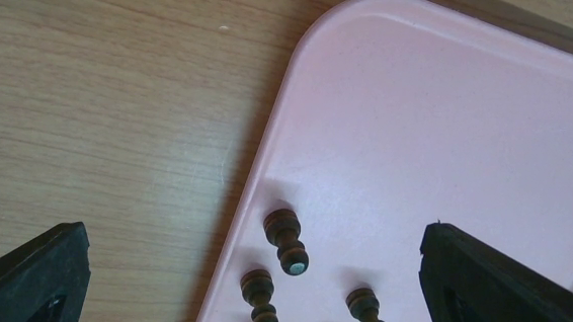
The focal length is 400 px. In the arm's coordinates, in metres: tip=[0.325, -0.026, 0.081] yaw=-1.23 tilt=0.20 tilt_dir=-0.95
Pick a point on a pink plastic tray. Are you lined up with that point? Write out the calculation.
Pink plastic tray: pixel (419, 113)
Going straight down, the gripper lands at: (222, 128)
Gap right in the picture ≈ 0.084 m
Gap up in the picture ≈ 0.001 m
Picture right, in the arm's axes = (cos(yaw), sin(yaw)) = (cos(-1.23), sin(-1.23)) = (0.334, -0.942)
Picture up, in the arm's axes = (-sin(yaw), cos(yaw)) = (0.942, 0.334)
Move = gap right × picture right + gap up × picture up = 0.084 × (0.334, -0.942) + 0.001 × (0.942, 0.334) = (0.029, -0.079) m
Goal = tip + move = (0.325, -0.026) + (0.029, -0.079) = (0.354, -0.105) m
Length of the move = √(0.029² + (-0.079)²) = 0.084 m
Lined up (within 0.02 m)? 0.084 ≥ 0.02, so no
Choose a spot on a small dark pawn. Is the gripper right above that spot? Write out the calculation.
Small dark pawn: pixel (281, 225)
Going straight down, the gripper lands at: (222, 128)
Gap right in the picture ≈ 0.023 m
Gap up in the picture ≈ -0.043 m
Picture right, in the arm's axes = (cos(yaw), sin(yaw)) = (cos(-1.23), sin(-1.23)) = (0.334, -0.942)
Picture up, in the arm's axes = (-sin(yaw), cos(yaw)) = (0.942, 0.334)
Move = gap right × picture right + gap up × picture up = 0.023 × (0.334, -0.942) + (-0.043) × (0.942, 0.334) = (-0.033, -0.036) m
Goal = tip + move = (0.325, -0.026) + (-0.033, -0.036) = (0.292, -0.062) m
Length of the move = √((-0.033)² + (-0.036)²) = 0.049 m
Lined up (within 0.02 m)? 0.049 ≥ 0.02, so no
